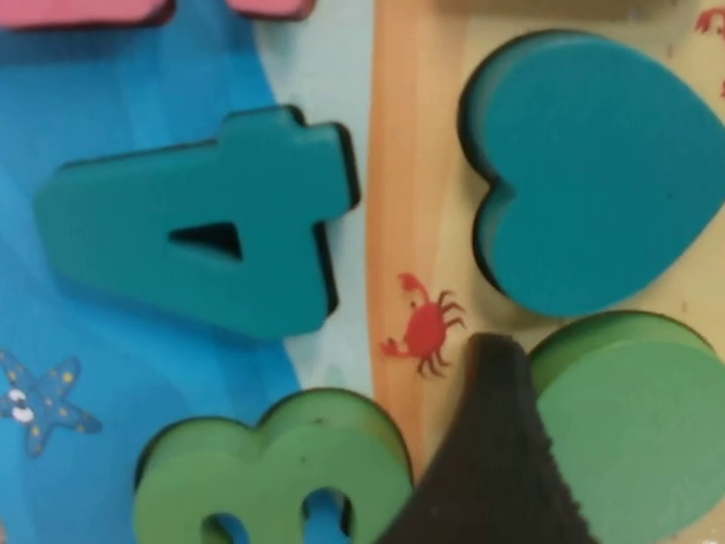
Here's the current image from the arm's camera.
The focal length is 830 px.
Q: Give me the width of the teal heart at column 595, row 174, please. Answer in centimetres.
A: approx. 4 centimetres
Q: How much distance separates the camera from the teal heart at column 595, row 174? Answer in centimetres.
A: approx. 11 centimetres
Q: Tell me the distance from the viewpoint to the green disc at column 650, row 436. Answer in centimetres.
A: approx. 12 centimetres
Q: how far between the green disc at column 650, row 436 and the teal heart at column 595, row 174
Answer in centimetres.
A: approx. 4 centimetres
